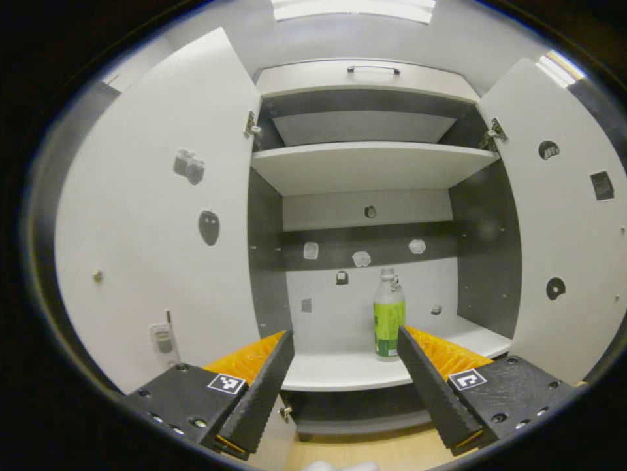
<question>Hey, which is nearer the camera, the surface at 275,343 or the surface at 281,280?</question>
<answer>surface at 275,343</answer>
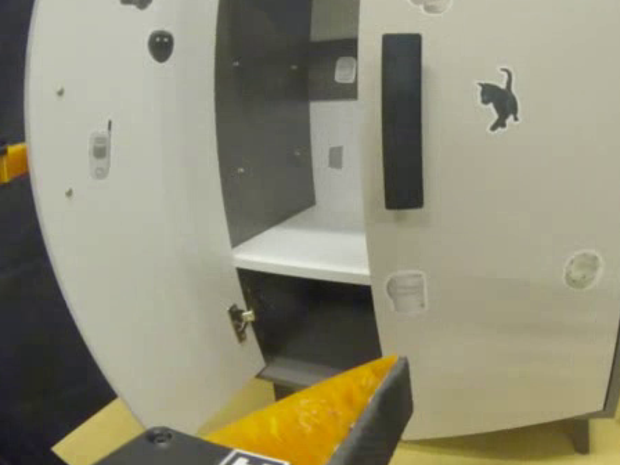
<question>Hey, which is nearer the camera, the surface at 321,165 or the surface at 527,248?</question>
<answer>surface at 527,248</answer>
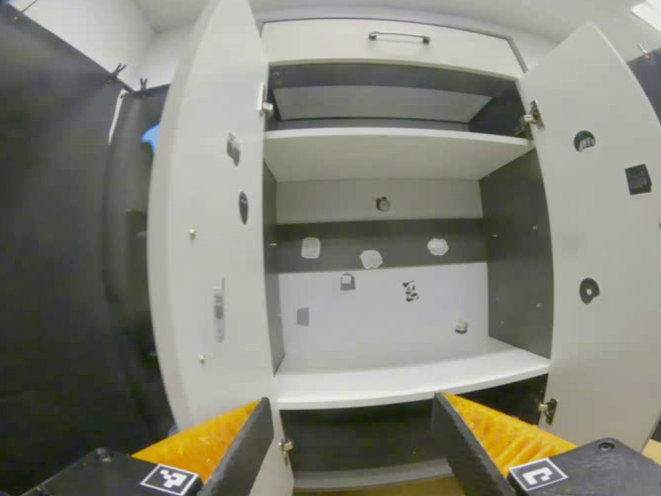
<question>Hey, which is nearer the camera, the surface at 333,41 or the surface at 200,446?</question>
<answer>surface at 200,446</answer>
